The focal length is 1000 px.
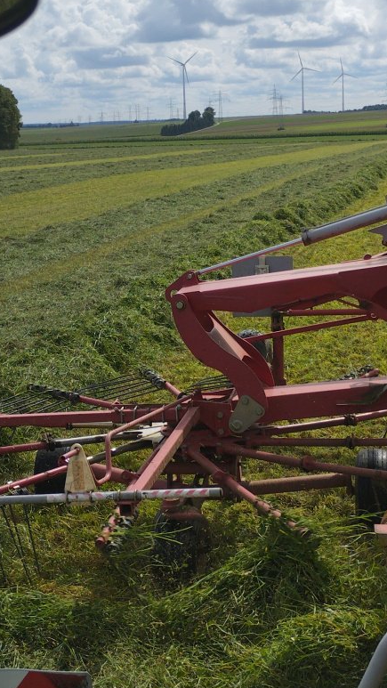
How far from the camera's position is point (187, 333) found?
216 inches

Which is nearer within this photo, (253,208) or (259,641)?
(259,641)

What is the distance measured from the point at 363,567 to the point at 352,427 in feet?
7.49

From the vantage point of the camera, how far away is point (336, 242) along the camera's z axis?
1666 centimetres

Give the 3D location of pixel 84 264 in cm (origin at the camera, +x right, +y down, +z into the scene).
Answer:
(-170, -123, 1537)

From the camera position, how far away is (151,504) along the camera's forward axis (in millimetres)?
5887

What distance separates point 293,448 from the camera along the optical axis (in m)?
7.01

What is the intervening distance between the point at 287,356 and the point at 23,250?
30.1 feet

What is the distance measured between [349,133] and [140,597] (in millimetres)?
68004

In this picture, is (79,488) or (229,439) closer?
(79,488)

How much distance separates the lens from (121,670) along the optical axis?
4.16 meters

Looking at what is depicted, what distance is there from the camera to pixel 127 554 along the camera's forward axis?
5139 millimetres

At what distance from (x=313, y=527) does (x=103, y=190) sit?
88.0ft

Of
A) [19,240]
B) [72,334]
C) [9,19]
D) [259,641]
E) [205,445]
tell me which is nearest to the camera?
[9,19]

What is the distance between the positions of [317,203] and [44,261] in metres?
7.17

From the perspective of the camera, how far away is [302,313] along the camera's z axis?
5932 mm

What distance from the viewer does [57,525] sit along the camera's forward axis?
5.87 meters

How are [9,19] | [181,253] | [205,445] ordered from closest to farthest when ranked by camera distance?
[9,19] < [205,445] < [181,253]

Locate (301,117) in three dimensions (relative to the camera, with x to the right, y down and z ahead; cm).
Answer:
(779, -1637, 7185)

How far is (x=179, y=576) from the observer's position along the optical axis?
512 centimetres

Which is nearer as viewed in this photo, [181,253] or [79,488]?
[79,488]

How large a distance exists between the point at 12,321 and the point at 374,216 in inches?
255

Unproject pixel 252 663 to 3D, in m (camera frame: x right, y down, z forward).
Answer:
(0.24, 1.30, 4.14)
